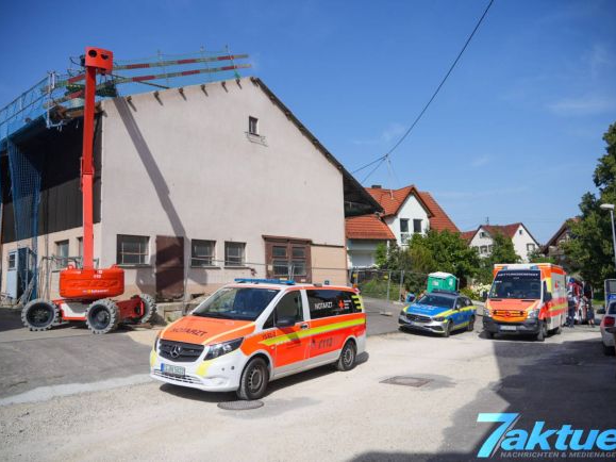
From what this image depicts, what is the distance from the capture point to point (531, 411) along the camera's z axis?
7.40m

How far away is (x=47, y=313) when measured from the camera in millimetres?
13336

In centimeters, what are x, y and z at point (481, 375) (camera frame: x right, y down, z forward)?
(366, 304, 1048)

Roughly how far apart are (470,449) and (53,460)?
4.66 metres

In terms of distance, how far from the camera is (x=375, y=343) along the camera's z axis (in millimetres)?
15955

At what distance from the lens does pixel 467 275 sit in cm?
3439

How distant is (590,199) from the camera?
32270 millimetres

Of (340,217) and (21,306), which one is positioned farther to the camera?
(340,217)

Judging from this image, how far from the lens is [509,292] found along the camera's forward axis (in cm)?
1785

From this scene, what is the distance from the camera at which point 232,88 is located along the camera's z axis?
21341mm

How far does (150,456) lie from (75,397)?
133 inches

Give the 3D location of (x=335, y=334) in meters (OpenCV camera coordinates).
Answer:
(0.58, 2.17, 10.41)

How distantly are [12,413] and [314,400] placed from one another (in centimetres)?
450

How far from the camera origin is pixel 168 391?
863cm

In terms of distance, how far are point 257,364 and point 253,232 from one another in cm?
1353

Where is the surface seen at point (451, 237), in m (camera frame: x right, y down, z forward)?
(9.81, 0.48, 33.95)

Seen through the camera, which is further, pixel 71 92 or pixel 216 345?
pixel 71 92

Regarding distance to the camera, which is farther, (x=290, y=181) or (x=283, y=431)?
(x=290, y=181)

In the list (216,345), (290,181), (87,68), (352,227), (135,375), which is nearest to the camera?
(216,345)

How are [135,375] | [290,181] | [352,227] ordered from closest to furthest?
[135,375] < [290,181] < [352,227]

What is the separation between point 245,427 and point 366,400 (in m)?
2.38

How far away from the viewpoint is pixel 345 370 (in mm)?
10868

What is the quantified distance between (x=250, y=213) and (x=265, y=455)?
644 inches
